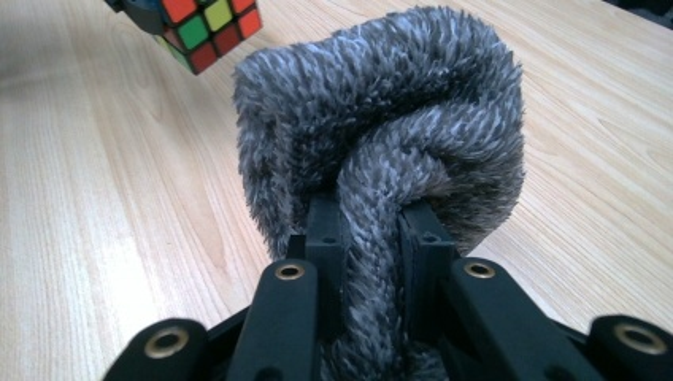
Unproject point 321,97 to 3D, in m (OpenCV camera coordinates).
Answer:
(-0.003, -0.022, 0.081)

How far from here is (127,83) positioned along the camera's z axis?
0.957ft

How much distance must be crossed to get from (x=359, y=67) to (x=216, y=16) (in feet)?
0.564

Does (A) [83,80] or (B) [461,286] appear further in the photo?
(A) [83,80]

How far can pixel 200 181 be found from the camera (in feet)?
0.752

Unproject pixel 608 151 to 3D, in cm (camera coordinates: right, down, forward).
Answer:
(19.7, -2.9, 24.6)

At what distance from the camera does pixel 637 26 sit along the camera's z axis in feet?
1.147

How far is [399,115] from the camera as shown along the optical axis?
0.090m

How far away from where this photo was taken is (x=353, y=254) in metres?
0.083

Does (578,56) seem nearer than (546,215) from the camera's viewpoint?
No

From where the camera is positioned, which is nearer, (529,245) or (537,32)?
(529,245)

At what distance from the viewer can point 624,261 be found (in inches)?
7.71

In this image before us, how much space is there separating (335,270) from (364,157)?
2.9 centimetres

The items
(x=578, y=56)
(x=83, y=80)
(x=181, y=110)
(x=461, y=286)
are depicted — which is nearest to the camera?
(x=461, y=286)

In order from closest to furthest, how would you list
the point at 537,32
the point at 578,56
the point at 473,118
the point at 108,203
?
the point at 473,118 → the point at 108,203 → the point at 578,56 → the point at 537,32

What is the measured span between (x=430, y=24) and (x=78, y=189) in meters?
0.242

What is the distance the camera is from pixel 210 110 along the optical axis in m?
0.271

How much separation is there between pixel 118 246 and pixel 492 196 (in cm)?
20.2

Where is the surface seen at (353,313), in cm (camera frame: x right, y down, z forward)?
(0.4, 2.8, 7.9)

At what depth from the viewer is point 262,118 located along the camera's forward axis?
0.291ft

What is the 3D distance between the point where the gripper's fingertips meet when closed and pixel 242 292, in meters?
0.104

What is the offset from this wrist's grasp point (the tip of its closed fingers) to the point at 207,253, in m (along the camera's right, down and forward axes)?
(-0.083, 0.027, 0.086)

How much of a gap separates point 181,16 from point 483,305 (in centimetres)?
21.4

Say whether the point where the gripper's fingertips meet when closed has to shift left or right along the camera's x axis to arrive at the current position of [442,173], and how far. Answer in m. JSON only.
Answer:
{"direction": "right", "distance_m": 0.020}

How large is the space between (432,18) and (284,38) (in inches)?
11.03

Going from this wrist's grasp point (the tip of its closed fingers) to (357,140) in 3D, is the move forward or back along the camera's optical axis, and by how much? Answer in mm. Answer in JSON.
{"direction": "back", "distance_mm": 21}

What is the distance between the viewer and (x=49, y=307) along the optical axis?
180 millimetres
